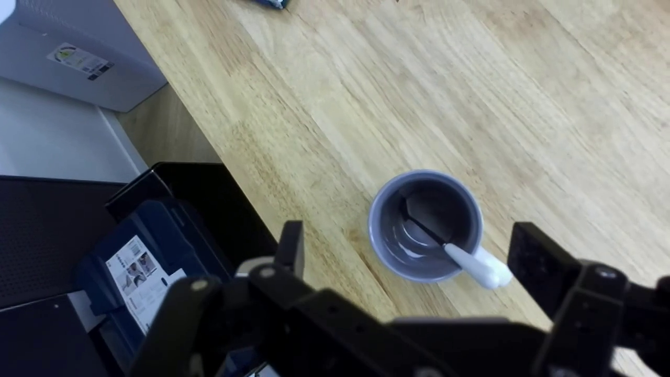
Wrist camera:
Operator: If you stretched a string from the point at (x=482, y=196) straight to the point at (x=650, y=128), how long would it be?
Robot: 16.0 centimetres.
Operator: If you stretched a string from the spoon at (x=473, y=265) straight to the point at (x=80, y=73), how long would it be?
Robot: 123.0 centimetres.
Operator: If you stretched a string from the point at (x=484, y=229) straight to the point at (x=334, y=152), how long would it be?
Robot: 18.1 centimetres.
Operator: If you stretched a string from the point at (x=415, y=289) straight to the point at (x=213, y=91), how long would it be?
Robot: 33.9 centimetres.
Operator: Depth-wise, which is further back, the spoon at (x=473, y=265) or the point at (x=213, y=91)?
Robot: The point at (x=213, y=91).
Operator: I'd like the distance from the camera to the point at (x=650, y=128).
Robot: 36.0 centimetres.
